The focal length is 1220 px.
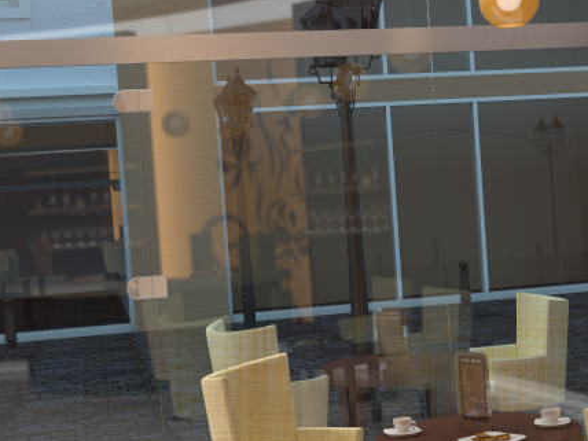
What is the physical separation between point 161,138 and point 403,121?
135 centimetres

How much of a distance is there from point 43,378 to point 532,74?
10.5ft

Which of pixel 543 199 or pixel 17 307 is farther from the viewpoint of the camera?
pixel 543 199

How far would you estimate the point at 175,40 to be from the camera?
663 cm

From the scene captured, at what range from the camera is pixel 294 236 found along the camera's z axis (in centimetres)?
675

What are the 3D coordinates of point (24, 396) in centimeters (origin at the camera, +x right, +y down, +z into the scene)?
(-141, 92, 651)

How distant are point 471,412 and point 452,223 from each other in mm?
1934

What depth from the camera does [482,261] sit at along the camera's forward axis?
693 centimetres

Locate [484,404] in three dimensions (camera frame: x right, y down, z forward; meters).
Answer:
(0.80, 0.78, 5.08)

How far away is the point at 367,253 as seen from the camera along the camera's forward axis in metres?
6.82

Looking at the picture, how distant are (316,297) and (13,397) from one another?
169cm

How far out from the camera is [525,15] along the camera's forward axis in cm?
588

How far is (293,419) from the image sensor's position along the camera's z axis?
5.52 metres

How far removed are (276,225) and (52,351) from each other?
136cm

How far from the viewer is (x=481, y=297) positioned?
6926 mm

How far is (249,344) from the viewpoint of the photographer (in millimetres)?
6704

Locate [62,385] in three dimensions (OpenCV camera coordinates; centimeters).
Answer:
(-122, 87, 654)

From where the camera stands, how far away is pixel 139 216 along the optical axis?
6609 mm

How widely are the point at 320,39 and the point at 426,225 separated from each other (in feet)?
3.94
